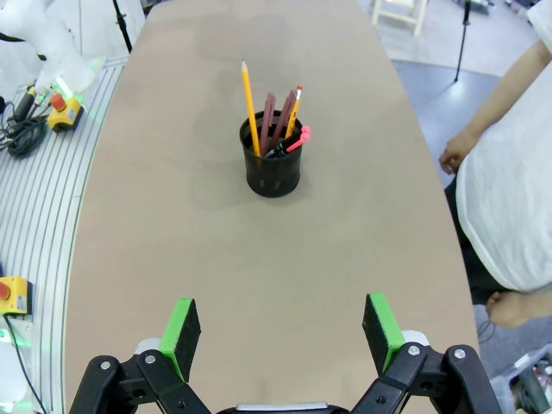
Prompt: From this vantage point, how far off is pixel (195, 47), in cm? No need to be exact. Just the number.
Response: 63

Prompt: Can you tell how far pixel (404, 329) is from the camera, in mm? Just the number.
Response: 378

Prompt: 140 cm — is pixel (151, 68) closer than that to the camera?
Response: yes

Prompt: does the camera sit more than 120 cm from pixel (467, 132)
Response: no

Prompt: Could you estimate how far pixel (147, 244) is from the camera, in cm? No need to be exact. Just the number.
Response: 43

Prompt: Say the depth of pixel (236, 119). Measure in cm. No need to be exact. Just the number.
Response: 53

